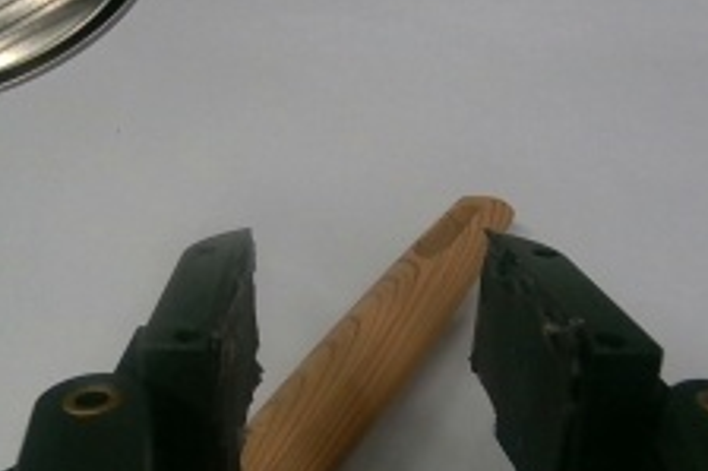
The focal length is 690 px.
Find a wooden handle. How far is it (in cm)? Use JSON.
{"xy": [320, 409], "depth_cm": 14.0}
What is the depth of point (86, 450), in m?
0.063
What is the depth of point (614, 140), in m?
0.196
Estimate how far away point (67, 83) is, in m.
0.251
